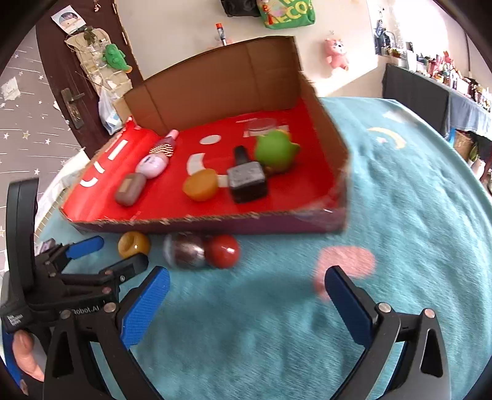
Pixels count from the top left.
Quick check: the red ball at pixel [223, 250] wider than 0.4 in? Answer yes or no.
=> Yes
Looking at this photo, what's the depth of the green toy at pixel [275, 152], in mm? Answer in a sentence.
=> Relative to the camera, the green toy at pixel [275, 152] sits at a depth of 172 mm.
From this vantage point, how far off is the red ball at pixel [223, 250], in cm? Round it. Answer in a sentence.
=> The camera is separated from the red ball at pixel [223, 250] by 13 cm.
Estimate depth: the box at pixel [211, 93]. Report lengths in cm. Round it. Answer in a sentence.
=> The distance between the lens and the box at pixel [211, 93] is 29 cm.
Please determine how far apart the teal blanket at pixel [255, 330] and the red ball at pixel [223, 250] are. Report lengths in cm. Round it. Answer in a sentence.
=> Taking depth into account, the teal blanket at pixel [255, 330] and the red ball at pixel [223, 250] are 6 cm apart.
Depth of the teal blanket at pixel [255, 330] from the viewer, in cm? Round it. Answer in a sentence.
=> From where the picture was taken, the teal blanket at pixel [255, 330] is about 10 cm away.
